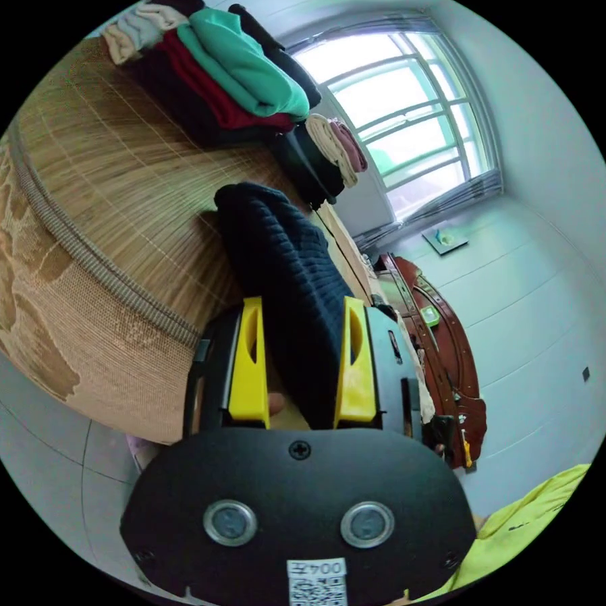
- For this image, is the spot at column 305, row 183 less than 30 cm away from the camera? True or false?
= false
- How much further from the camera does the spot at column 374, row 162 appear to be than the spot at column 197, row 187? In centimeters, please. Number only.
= 208.3
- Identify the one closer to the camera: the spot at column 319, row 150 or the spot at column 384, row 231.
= spot at column 319, row 150
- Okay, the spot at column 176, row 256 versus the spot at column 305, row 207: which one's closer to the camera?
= spot at column 176, row 256
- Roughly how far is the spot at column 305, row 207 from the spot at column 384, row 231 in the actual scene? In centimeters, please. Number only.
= 278.5
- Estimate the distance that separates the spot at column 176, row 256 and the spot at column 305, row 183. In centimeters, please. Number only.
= 77.1
